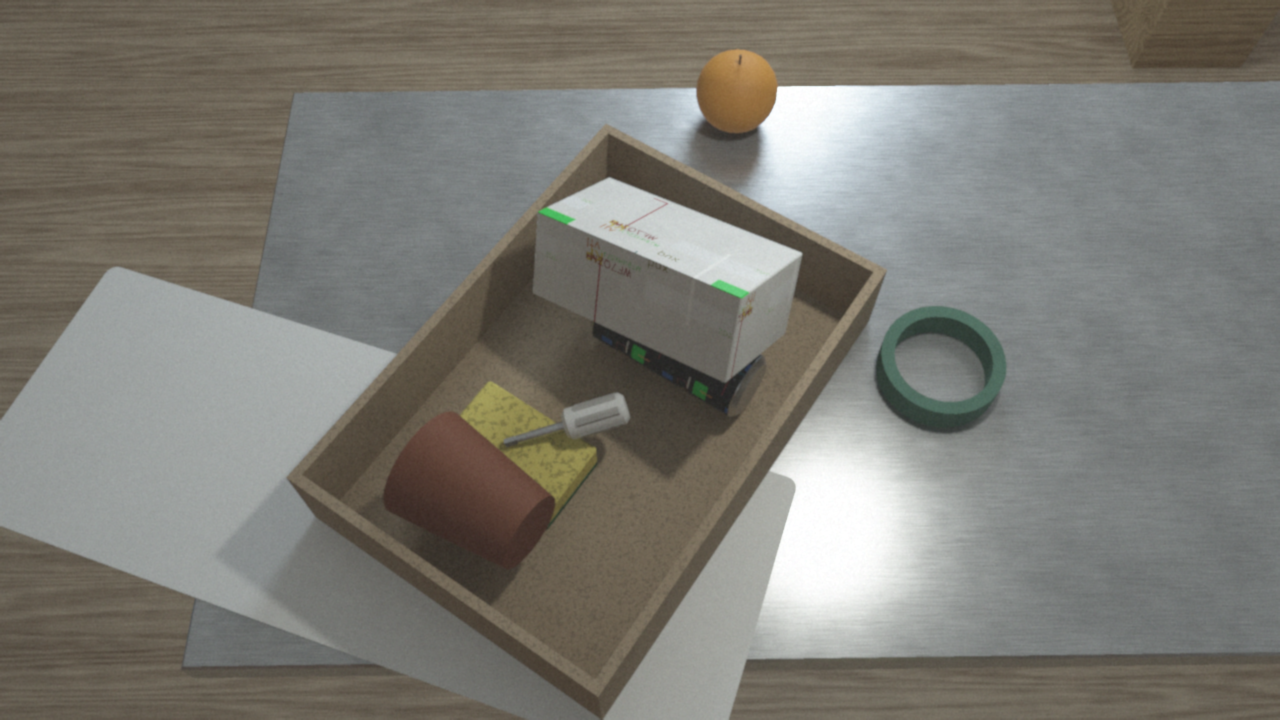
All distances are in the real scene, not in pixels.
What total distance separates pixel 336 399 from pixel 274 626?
18.0 cm

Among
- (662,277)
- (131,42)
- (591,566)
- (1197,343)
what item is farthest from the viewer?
(131,42)

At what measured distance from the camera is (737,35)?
220.5 centimetres

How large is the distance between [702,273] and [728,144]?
0.955 feet

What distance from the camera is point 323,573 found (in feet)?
2.526

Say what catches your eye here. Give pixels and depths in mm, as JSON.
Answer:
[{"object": "screwdriver", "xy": [582, 420], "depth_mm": 766}]

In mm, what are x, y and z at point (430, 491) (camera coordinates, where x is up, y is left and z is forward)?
(-86, 137, 700)

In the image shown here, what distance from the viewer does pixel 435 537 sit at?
2.558 feet

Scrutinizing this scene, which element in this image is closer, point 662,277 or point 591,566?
point 662,277

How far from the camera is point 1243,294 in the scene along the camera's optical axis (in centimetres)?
88.5

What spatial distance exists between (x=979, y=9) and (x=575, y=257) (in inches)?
70.51

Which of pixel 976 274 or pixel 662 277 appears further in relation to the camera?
pixel 976 274

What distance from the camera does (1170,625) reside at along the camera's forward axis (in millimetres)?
751

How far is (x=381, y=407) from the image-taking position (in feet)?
2.547

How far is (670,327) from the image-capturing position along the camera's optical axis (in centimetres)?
73.5

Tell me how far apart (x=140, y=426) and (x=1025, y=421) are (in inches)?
27.07

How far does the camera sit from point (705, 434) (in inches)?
32.27

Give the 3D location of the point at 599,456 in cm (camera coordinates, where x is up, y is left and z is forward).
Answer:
(-7.3, 3.1, 81.1)
